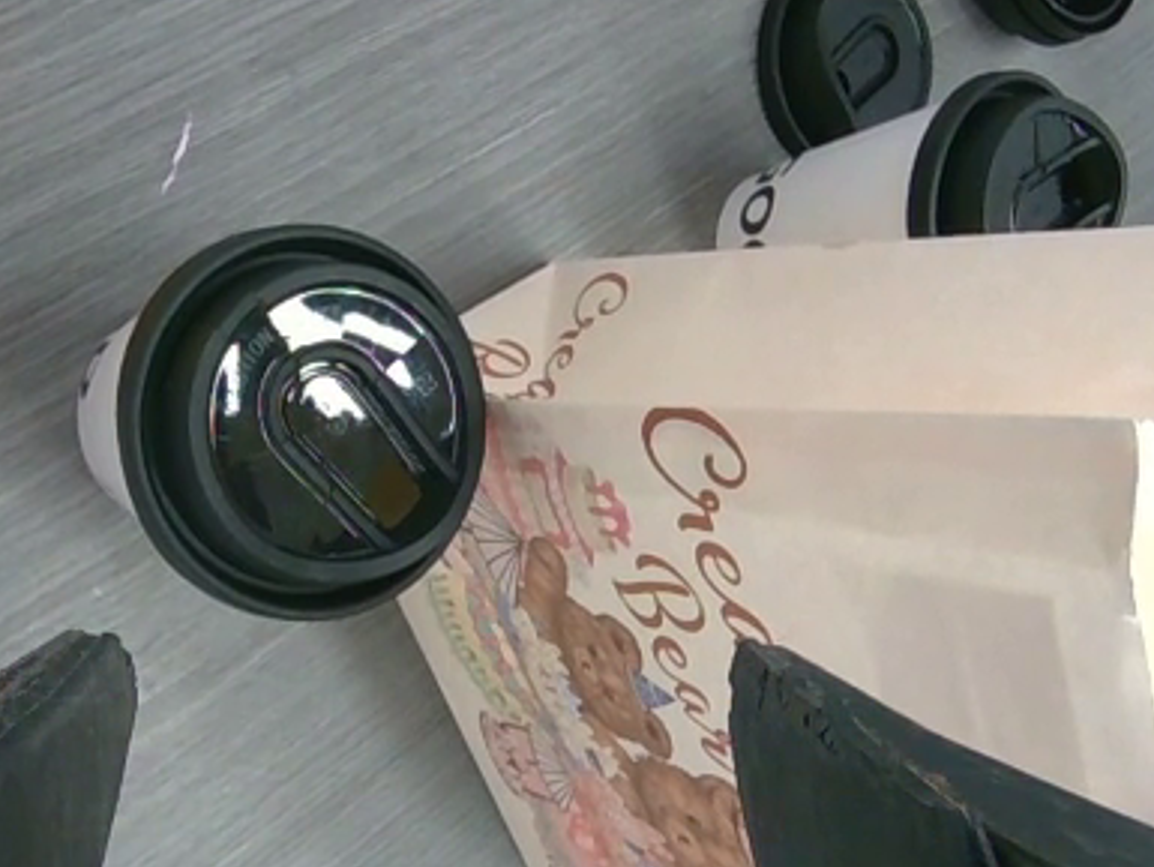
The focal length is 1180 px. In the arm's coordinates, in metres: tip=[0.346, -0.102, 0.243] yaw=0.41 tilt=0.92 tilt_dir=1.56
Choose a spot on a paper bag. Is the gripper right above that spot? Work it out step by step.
Paper bag: at (1059, 490)
Spot straight below the gripper: (173, 571)
Offset right in the picture ~ 0.088 m
Offset up in the picture ~ 0.020 m
Picture right, in the arm's axes = (cos(yaw), sin(yaw)) = (cos(0.41), sin(0.41)) = (0.917, 0.399)
Picture up, in the arm's axes = (-sin(yaw), cos(yaw)) = (-0.399, 0.917)
Move = offset right * picture right + offset up * picture up = 0.088 * (0.917, 0.399) + 0.020 * (-0.399, 0.917) = (0.073, 0.053) m
Goal = tip + move = (0.346, -0.102) + (0.073, 0.053) = (0.419, -0.049) m
Length of the move = sqrt(0.073**2 + 0.053**2) = 0.090 m
Lined up (within 0.02 m)? 0.090 >= 0.02, so no
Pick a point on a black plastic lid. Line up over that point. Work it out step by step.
Black plastic lid: at (846, 58)
Spot straight below the gripper: (173, 571)
Offset right in the picture ~ 0.298 m
Offset up in the picture ~ 0.180 m
Picture right, in the arm's axes = (cos(yaw), sin(yaw)) = (cos(0.41), sin(0.41)) = (0.917, 0.399)
Picture up, in the arm's axes = (-sin(yaw), cos(yaw)) = (-0.399, 0.917)
Move = offset right * picture right + offset up * picture up = 0.298 * (0.917, 0.399) + 0.180 * (-0.399, 0.917) = (0.201, 0.284) m
Goal = tip + move = (0.346, -0.102) + (0.201, 0.284) = (0.547, 0.182) m
Length of the move = sqrt(0.201**2 + 0.284**2) = 0.348 m
Lined up to begin with (within 0.02 m)? 0.348 >= 0.02, so no
